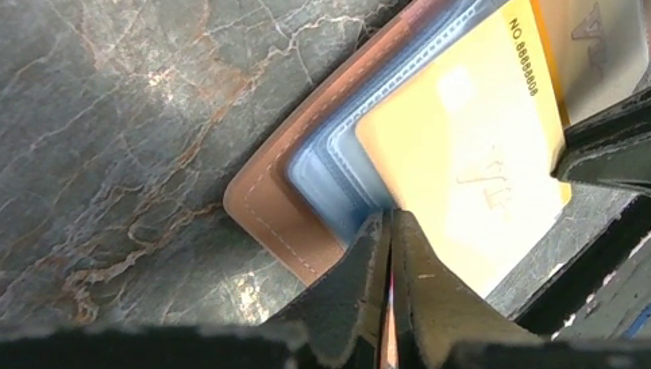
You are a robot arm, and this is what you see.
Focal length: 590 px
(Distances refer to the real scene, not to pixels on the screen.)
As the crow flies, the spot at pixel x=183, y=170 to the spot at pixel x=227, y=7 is 1.3 inches.
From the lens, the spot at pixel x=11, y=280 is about 4.3 inches away.
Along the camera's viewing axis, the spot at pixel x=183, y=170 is 4.7 inches out.
